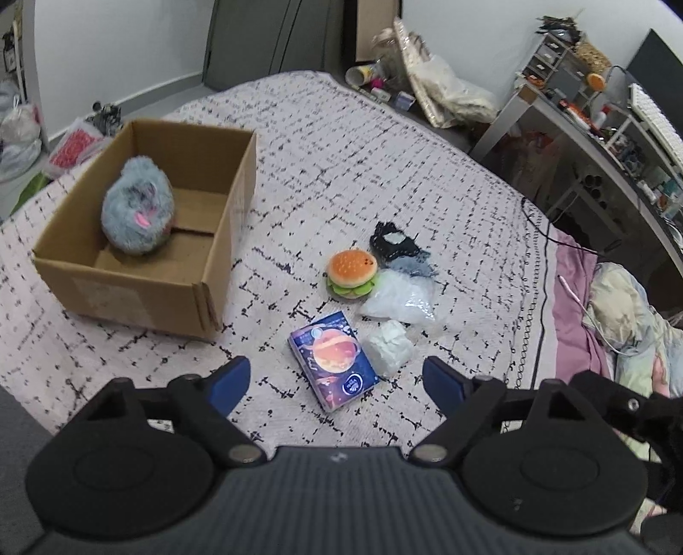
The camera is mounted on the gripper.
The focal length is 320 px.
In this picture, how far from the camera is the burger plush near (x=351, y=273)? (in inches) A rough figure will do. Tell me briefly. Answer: The camera sees the burger plush near (x=351, y=273) at a depth of 12 in.
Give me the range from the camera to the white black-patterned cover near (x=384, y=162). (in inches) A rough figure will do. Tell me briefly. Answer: The distance between the lens and the white black-patterned cover near (x=384, y=162) is 20 in.
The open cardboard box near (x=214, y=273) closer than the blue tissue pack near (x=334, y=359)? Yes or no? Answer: Yes
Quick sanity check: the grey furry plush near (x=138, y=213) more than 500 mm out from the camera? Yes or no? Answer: No
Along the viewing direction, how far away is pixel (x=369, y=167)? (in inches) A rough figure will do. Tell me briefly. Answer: The estimated depth of pixel (x=369, y=167) from the camera is 19 in.
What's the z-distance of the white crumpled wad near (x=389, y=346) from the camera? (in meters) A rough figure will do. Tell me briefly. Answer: The white crumpled wad near (x=389, y=346) appears at a camera distance of 0.27 m.
